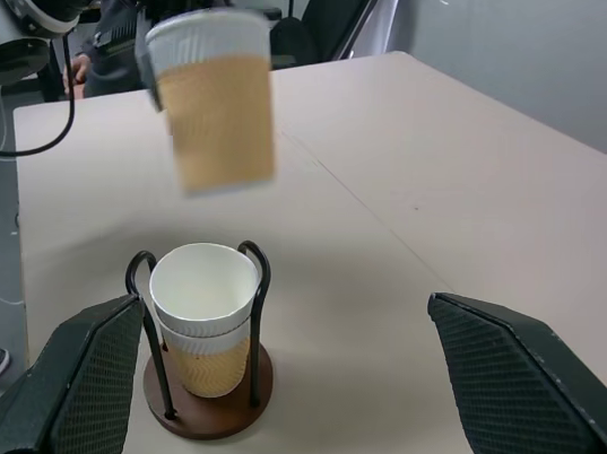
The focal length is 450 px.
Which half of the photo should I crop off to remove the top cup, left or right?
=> left
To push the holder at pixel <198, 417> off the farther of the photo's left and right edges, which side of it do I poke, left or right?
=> left
